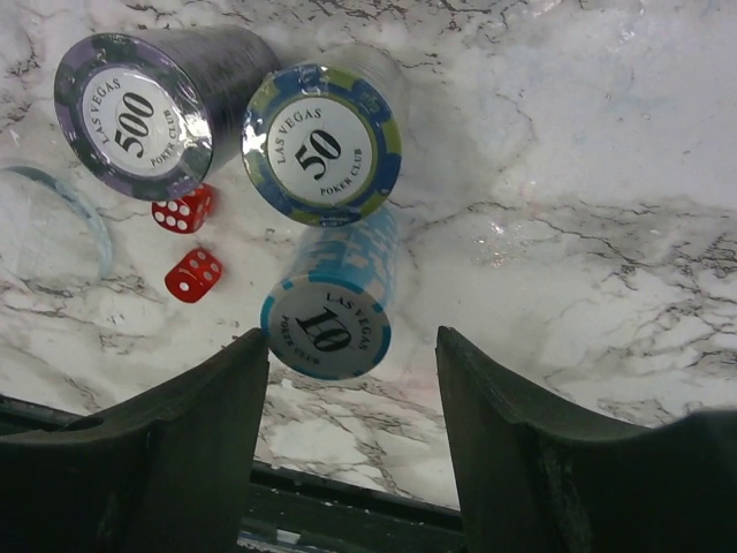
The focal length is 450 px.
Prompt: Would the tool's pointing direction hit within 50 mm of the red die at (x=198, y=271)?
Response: No

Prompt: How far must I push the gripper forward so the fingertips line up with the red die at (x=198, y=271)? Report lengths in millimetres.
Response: It's 48 mm.

